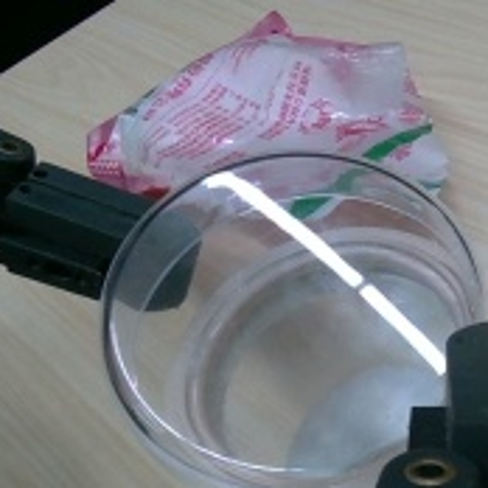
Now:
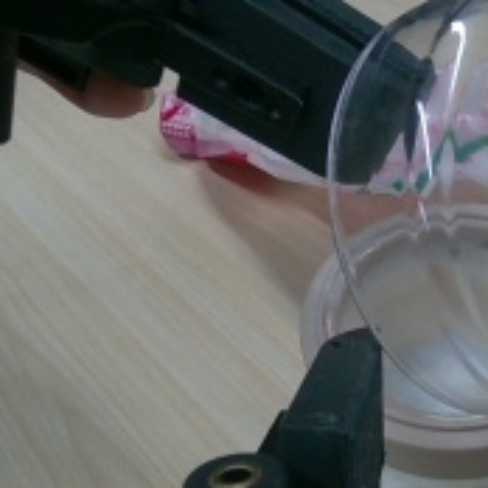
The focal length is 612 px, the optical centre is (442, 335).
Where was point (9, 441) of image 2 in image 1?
out of view
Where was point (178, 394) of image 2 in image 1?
[123, 451]
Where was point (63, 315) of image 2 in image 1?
[9, 381]
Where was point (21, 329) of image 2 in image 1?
out of view
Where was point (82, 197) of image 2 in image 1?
hidden
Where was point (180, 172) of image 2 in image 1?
hidden
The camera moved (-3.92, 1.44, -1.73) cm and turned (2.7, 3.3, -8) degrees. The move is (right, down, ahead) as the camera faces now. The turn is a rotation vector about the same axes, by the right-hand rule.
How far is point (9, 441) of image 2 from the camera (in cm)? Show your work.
Match in image 1: out of view, so can't triangulate
Estimated depth: about 24.1 cm
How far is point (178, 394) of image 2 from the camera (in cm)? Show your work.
Match in image 1: (123, 451)
Lens distortion: small
Without the rotation = (123, 451) rotated by (-2.7, -3.3, 8) degrees = (58, 435)
Disparity in x = 58 - 178 = -120 px
Pixels from centre = 58 - 442 = -384 px
Depth = (focal length * move right - pixels from centre * move ahead) / disparity = (612 * (-3.92) - (-384) * (-1.73)) / (-120) = (-2399.04 - 664.32) / (-120) = -3063.36 / (-120) = 25.5 cm
